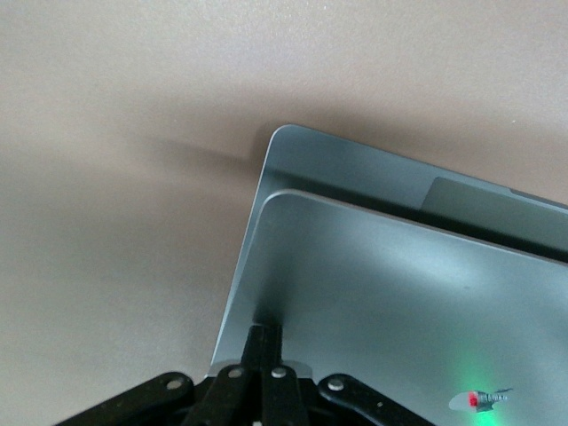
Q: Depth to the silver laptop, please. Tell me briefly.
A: The depth is 16.3 cm.
